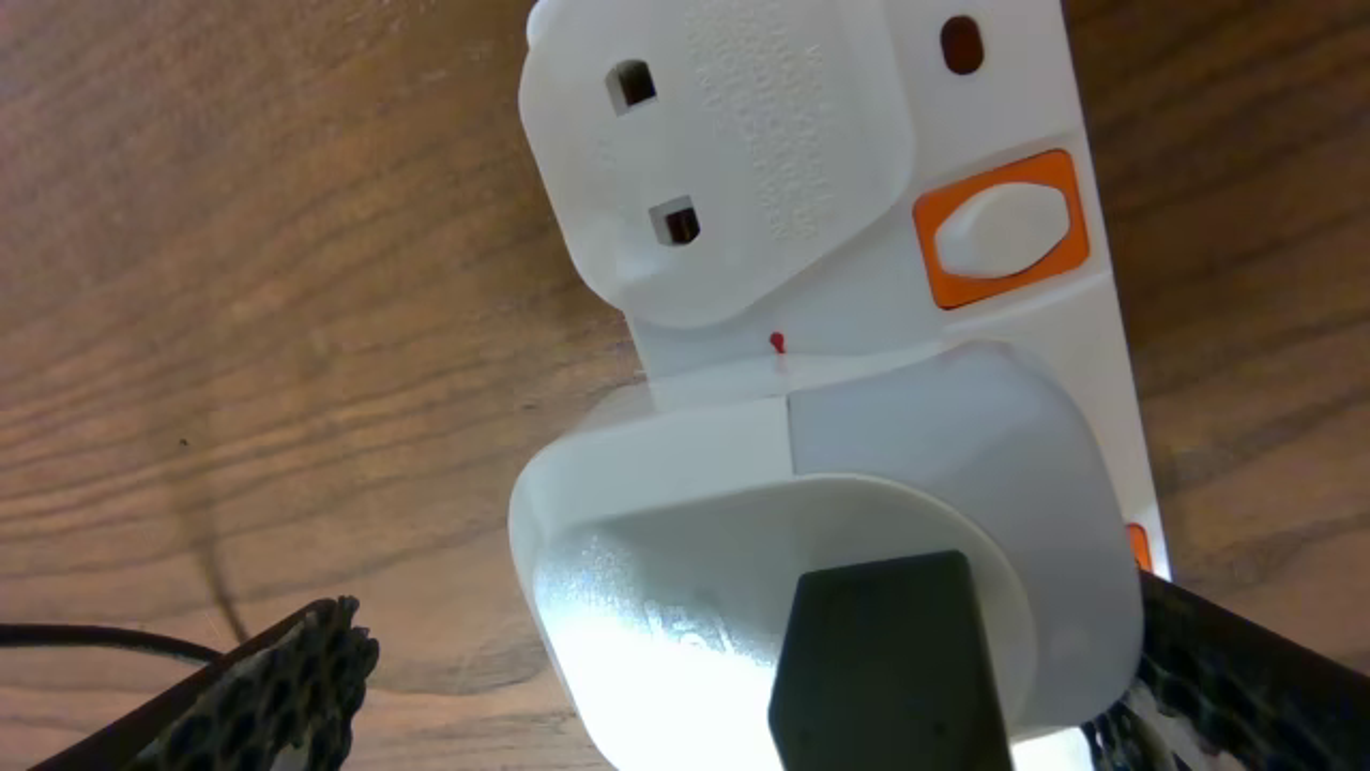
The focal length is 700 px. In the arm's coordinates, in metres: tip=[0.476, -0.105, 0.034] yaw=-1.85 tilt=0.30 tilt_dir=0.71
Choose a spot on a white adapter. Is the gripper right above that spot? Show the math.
White adapter: at (816, 168)
Where the gripper would land: (676, 636)
Error right in the image ≈ 0.014 m
Error up in the image ≈ 0.061 m
Image right, in the arm's axes = (cos(yaw), sin(yaw)) = (cos(-1.85), sin(-1.85)) = (-0.276, -0.961)
Image up, in the arm's axes = (-sin(yaw), cos(yaw)) = (0.961, -0.276)
Move = error right * image right + error up * image up = 0.014 * (-0.276, -0.961) + 0.061 * (0.961, -0.276) = (0.055, -0.030) m
New position = tip + move = (0.476, -0.105) + (0.055, -0.030) = (0.531, -0.135) m
Distance to move = sqrt(0.055^2 + (-0.030)^2) = 0.063 m
Lined up (within 0.02 m)? 0.063 >= 0.02, so no
